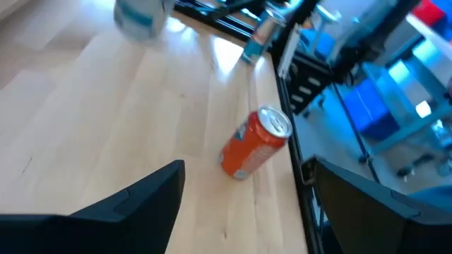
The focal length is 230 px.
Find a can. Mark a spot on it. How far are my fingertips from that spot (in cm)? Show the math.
Where the fingertips would meet: pixel (249, 169), depth ~ 11.0 cm
Can: pixel (259, 137), depth ~ 30.0 cm
Forward = object depth - fingertip depth = 30.0 - 11.0 = 19.0 cm
Right of the fingertips ~ 3.1 cm
Down from the fingertips ~ -0.8 cm
Straight-line distance = sqrt(forward**2 + right**2 + down**2) = sqrt(19.0**2 + 3.1**2 + (-0.8)**2) = 19.3 cm
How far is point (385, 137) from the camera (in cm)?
238.5
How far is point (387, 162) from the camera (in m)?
2.28
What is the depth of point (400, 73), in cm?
261.5
